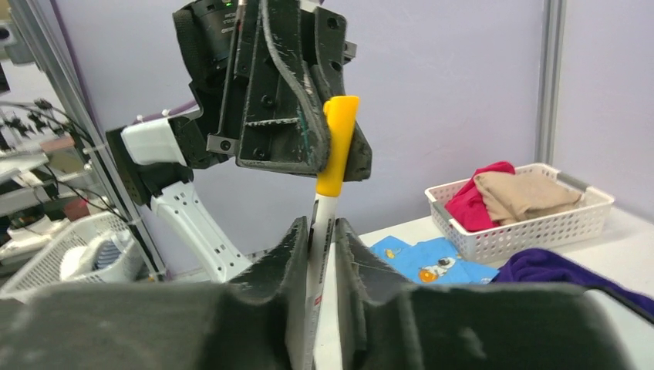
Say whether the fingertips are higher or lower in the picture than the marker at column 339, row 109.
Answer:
Lower.
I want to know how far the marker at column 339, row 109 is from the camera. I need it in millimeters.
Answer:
About 133 millimeters.
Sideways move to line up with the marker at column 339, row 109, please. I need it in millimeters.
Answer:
Right 7 millimeters.
